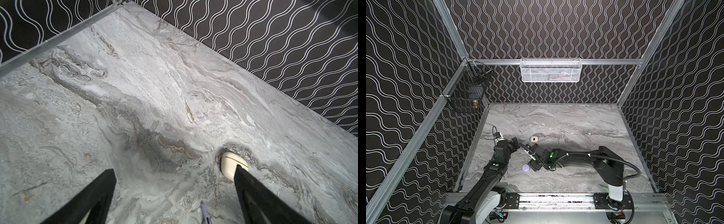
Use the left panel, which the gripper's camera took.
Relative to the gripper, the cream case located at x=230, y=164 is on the right.
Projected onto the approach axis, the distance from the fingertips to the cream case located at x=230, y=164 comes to 9.5 centimeters.
